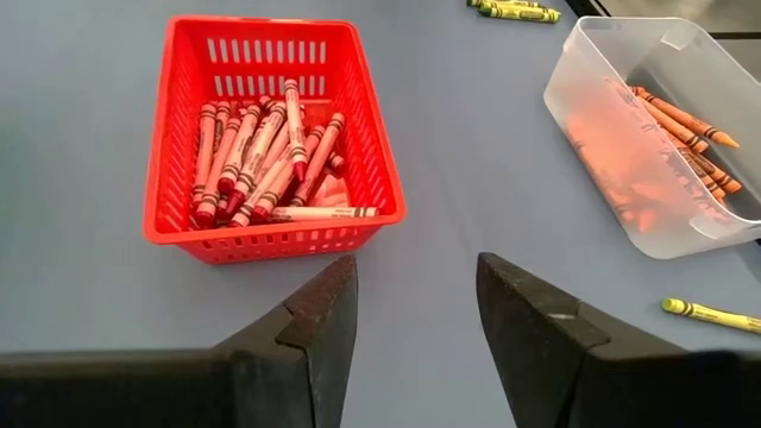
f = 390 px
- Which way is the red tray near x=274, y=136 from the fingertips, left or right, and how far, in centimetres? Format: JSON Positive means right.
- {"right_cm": -7.6}
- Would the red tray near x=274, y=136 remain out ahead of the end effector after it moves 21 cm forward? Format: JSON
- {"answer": false}
